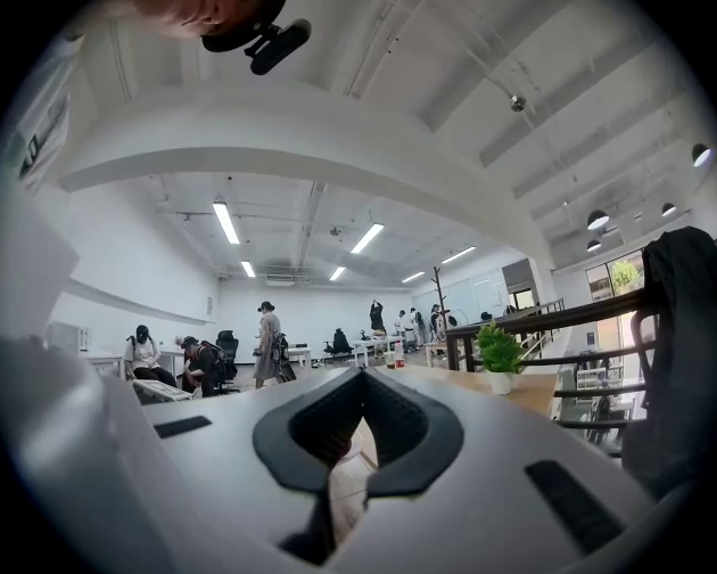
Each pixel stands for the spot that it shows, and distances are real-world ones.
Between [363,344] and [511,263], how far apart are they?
490.6 cm

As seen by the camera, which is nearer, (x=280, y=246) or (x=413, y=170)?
(x=413, y=170)

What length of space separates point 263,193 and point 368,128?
2284 millimetres

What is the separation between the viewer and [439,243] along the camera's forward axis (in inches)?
210.79

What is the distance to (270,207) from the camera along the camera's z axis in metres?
3.03

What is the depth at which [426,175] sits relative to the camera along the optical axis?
1381 millimetres

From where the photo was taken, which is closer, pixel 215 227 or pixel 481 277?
pixel 215 227

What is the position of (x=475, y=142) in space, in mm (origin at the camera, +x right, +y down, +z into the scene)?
(1981, -2468, 2054)

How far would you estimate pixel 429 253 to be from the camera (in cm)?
600.0

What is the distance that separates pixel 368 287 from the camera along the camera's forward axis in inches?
288.75

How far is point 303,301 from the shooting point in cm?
642.8

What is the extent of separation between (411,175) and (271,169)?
110.2 centimetres

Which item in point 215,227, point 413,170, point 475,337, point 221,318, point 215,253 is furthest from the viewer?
point 221,318

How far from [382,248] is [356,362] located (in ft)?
12.00

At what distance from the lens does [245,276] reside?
5742mm

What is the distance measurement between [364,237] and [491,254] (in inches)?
169.27

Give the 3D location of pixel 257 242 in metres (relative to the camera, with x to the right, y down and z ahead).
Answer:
(-2.697, -1.193, 4.166)

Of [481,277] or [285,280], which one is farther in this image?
[285,280]

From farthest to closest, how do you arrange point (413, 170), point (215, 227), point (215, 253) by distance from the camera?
point (215, 253), point (215, 227), point (413, 170)

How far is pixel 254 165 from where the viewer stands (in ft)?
3.00

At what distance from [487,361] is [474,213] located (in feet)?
5.64

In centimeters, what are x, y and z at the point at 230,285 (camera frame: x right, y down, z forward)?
(-481.5, -5.1, 565.3)

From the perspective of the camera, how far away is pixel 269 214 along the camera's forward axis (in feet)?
10.58
